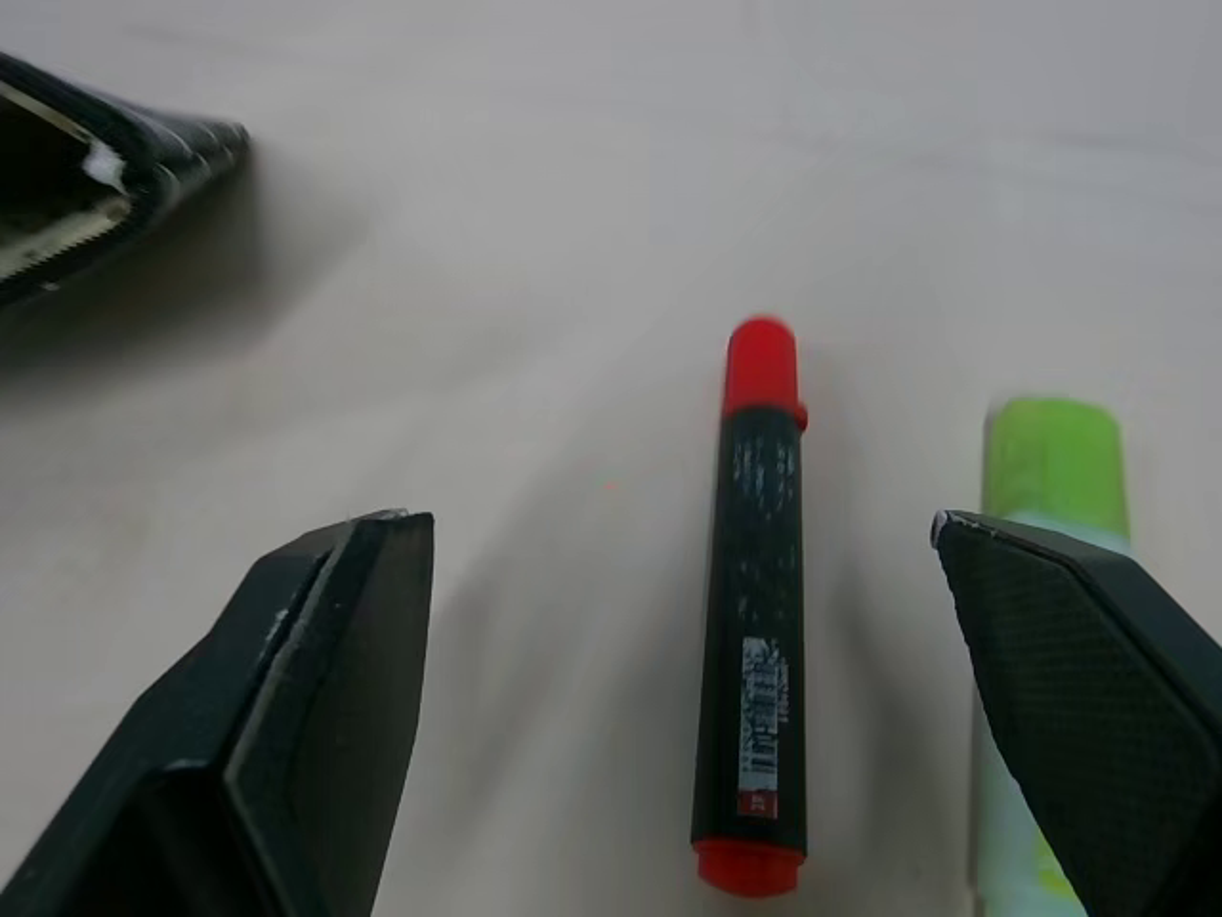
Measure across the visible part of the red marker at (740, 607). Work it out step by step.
Actual size: about 1.5 cm
Opposite edges: (708, 607), (801, 607)
Apparent size = 801 - 708 = 93 px
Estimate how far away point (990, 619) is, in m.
0.089
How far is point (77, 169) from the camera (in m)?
0.146
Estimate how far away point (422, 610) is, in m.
0.094
